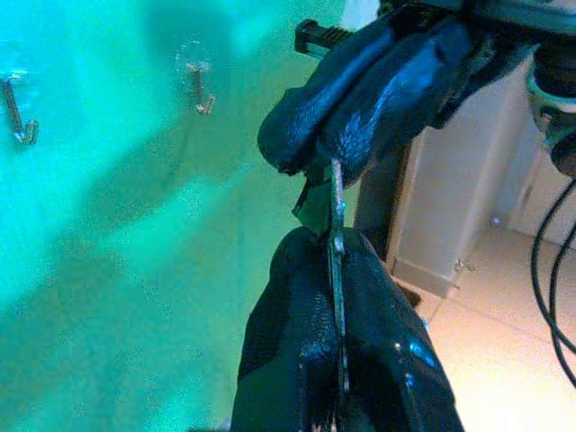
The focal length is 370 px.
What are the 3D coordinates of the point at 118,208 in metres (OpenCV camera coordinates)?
(-0.094, -0.004, 0.198)

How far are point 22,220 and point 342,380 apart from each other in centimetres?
16.3

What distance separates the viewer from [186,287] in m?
0.261

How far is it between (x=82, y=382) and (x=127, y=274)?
6.8 cm

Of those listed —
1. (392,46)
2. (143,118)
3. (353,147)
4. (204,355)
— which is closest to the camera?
(353,147)

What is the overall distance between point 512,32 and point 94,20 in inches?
6.50

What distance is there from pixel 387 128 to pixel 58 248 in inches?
6.59

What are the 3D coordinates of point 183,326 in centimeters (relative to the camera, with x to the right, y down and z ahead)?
(-8.0, 8.2, 27.0)

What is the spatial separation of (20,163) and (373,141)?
15.0 cm

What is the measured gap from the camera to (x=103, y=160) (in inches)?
7.21

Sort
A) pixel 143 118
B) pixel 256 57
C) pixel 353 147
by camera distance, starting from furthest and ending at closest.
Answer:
pixel 256 57 > pixel 143 118 > pixel 353 147

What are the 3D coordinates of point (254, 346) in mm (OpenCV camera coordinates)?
(-7, 24, 67)

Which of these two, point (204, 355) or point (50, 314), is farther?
point (204, 355)

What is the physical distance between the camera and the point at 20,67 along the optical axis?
0.144 metres

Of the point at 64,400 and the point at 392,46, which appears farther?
the point at 64,400

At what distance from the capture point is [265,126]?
0.089 m

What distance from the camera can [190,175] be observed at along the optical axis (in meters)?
0.231

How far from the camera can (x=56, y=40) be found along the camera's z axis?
0.150 meters

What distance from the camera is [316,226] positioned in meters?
0.082

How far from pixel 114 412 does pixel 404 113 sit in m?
0.259

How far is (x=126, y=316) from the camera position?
8.86 inches

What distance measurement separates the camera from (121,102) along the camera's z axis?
18.0cm
